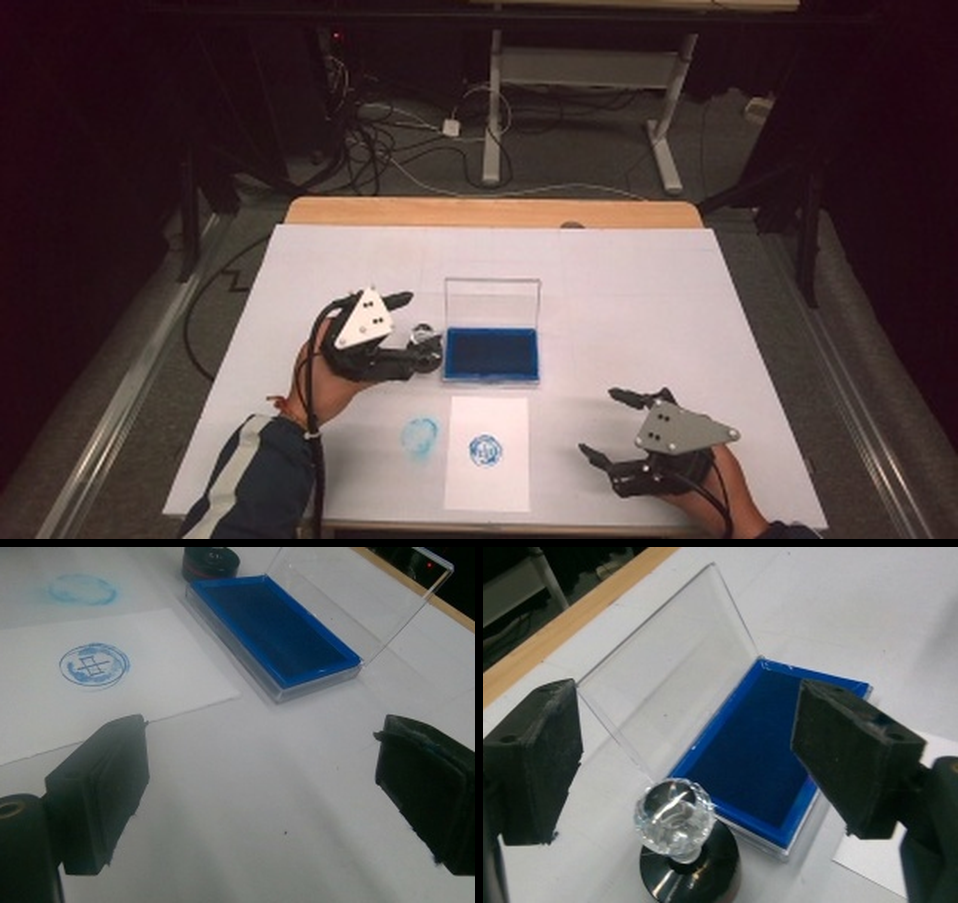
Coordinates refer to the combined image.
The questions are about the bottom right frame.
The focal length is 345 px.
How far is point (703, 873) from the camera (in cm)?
17.0
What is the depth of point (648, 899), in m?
0.191
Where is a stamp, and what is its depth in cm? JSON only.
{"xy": [683, 845], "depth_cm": 14.0}
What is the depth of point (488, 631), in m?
1.649
